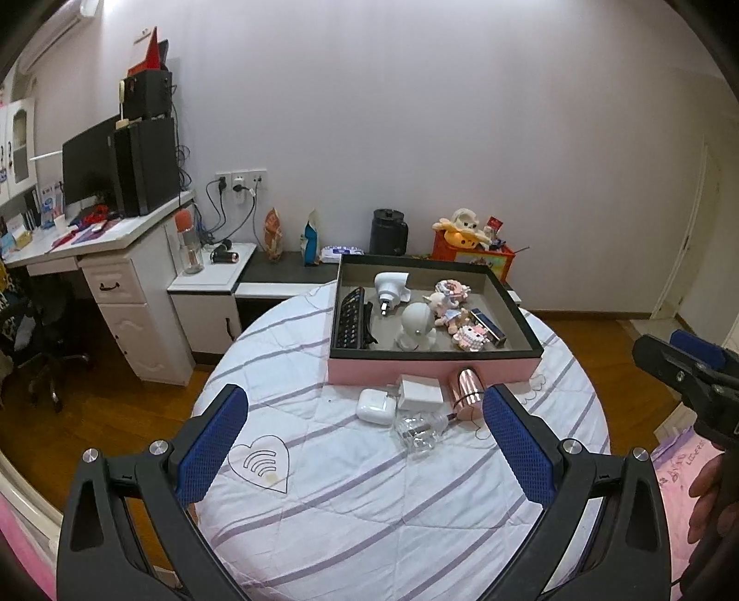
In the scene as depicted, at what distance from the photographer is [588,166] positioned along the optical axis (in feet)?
3.497

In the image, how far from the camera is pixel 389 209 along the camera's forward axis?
1.170 meters

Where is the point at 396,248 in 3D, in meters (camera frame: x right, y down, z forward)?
(0.138, -0.230, 1.164)

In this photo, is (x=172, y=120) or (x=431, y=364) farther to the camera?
(x=172, y=120)

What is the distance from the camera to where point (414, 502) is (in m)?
0.219

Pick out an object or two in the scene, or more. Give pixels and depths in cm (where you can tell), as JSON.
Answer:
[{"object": "white plug", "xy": [390, 287], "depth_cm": 44.1}, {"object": "black remote", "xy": [350, 317], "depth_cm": 40.0}, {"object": "white earbud case", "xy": [377, 406], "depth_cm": 29.5}, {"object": "clear bottle", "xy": [418, 432]}, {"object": "monitor", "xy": [93, 171]}, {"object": "white adapter", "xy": [420, 391], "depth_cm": 30.9}]

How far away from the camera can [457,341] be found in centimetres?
38.7

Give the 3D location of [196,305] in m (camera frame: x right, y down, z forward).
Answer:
(-0.658, 0.007, 0.986)

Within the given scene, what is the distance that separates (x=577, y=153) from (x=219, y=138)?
1769 millimetres

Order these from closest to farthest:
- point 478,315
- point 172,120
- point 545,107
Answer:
point 478,315
point 172,120
point 545,107

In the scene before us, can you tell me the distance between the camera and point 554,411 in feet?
0.987

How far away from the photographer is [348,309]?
0.417m

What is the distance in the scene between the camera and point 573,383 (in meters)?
0.339

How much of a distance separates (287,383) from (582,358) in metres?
1.828

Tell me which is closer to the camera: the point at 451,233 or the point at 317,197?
the point at 451,233

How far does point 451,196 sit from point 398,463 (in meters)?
1.202

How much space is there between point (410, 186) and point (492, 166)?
0.409 metres

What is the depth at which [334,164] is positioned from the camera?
1.091 m
